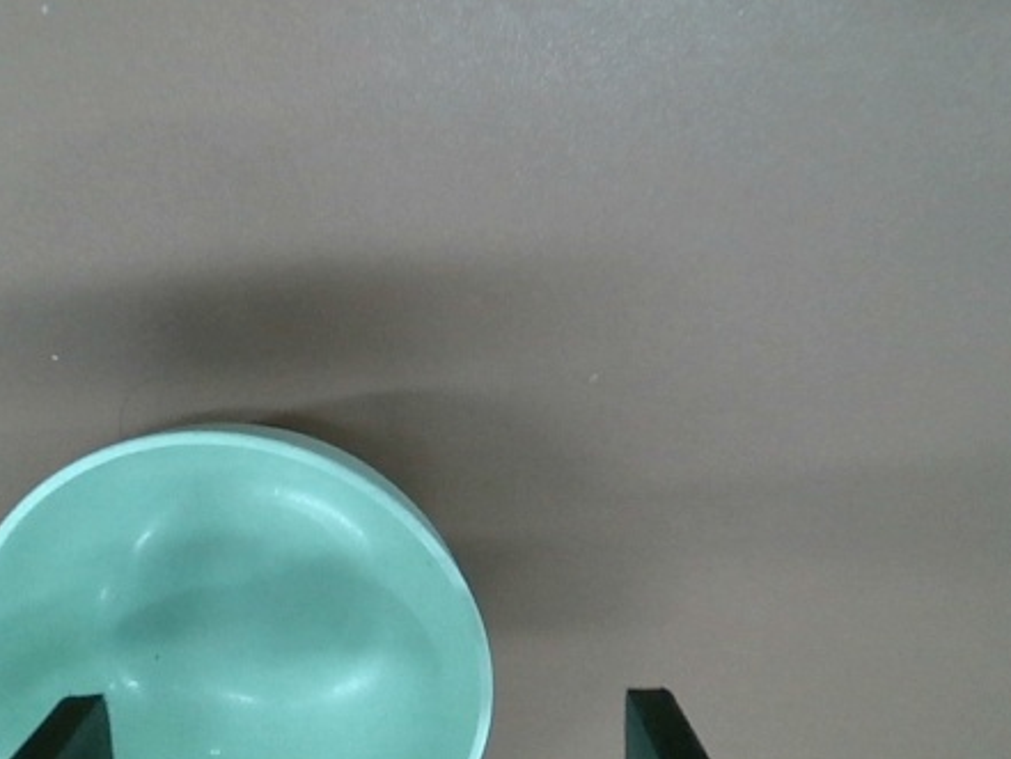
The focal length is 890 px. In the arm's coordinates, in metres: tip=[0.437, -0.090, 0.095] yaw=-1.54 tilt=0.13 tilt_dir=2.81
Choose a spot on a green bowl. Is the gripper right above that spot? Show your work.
Green bowl: pixel (228, 661)
Where the gripper would land: (399, 533)
Error right in the picture ≈ -0.055 m
Error up in the picture ≈ -0.048 m
Picture right, in the arm's axes = (cos(yaw), sin(yaw)) = (cos(-1.54), sin(-1.54)) = (0.031, -1.000)
Picture up, in the arm's axes = (-sin(yaw), cos(yaw)) = (1.000, 0.031)
Move = error right × picture right + error up × picture up = -0.055 × (0.031, -1.000) + (-0.048) × (1.000, 0.031) = (-0.050, 0.054) m
Goal = tip + move = (0.437, -0.090) + (-0.050, 0.054) = (0.387, -0.036) m
Length of the move = √((-0.050)² + 0.054²) = 0.074 m
Lined up (within 0.02 m)? 0.074 ≥ 0.02, so no
